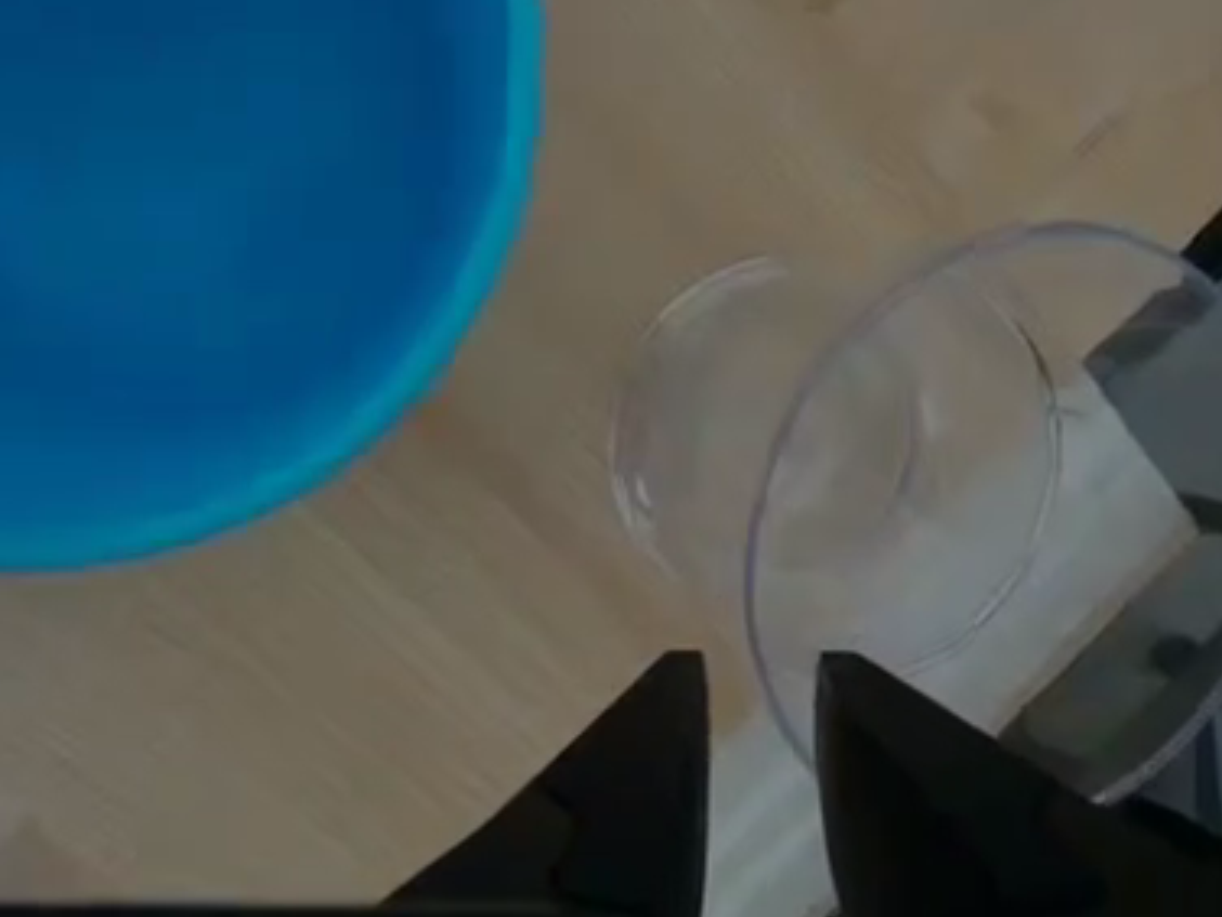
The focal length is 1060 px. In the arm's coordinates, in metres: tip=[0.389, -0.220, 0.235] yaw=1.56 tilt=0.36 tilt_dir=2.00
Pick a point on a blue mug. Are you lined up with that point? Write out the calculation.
Blue mug: at (73, 183)
Spot straight below the gripper: (569, 535)
Error right in the picture ~ -0.076 m
Error up in the picture ~ 0.059 m
Picture right, in the arm's axes = (cos(yaw), sin(yaw)) = (cos(1.56), sin(1.56)) = (0.011, 1.000)
Picture up, in the arm's axes = (-sin(yaw), cos(yaw)) = (-1.000, 0.011)
Move = error right * picture right + error up * picture up = -0.076 * (0.011, 1.000) + 0.059 * (-1.000, 0.011) = (-0.060, -0.075) m
Goal = tip + move = (0.389, -0.220) + (-0.060, -0.075) = (0.329, -0.295) m
Length of the move = sqrt((-0.060)**2 + (-0.075)**2) = 0.096 m
Lined up (within 0.02 m)? 0.096 >= 0.02, so no
